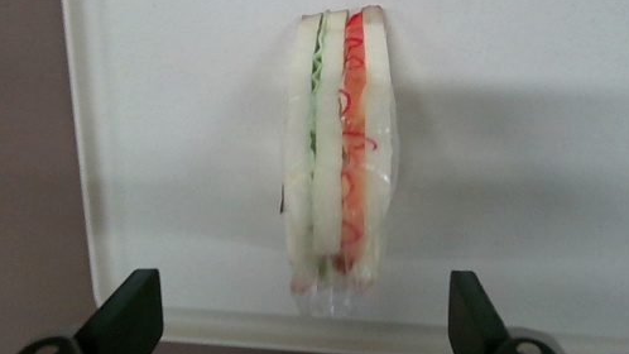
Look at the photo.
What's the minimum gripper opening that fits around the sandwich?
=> 5.0 cm
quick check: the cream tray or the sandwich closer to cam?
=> the sandwich
